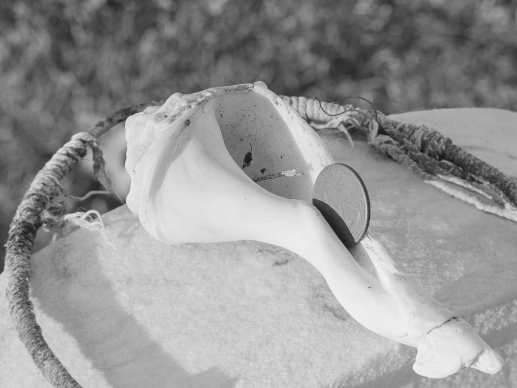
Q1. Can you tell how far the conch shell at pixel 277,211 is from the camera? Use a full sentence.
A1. Measured from the camera, the conch shell at pixel 277,211 is 0.379 metres away.

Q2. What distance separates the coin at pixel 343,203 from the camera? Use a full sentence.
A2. The range from the camera to the coin at pixel 343,203 is 0.371 metres.

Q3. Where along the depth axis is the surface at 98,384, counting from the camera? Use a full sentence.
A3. Seen from the camera, the surface at 98,384 lies at a depth of 0.394 metres.

